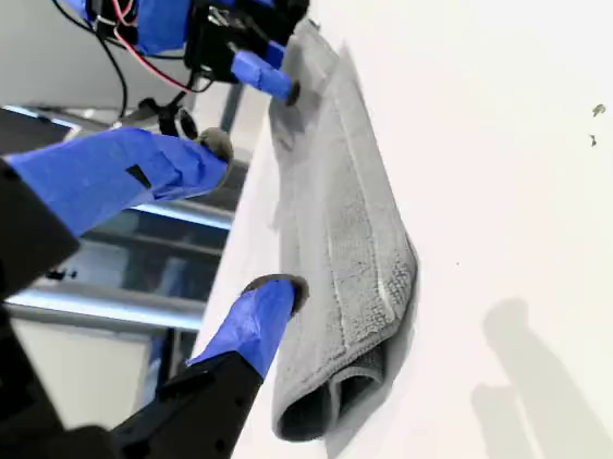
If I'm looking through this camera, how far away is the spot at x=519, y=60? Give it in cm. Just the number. 18.9
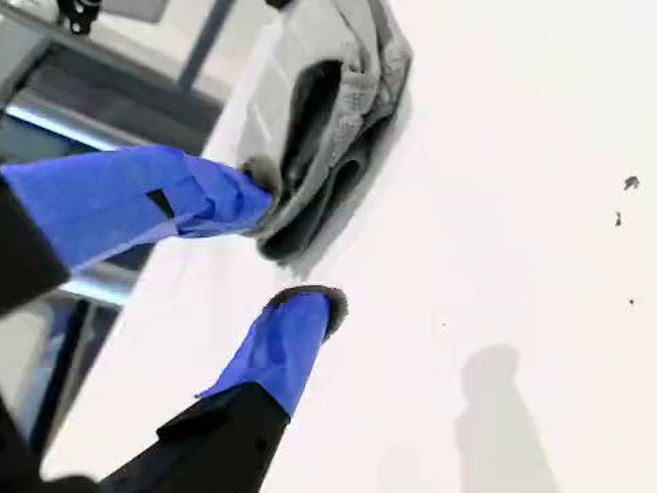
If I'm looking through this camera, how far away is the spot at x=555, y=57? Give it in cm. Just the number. 18.0
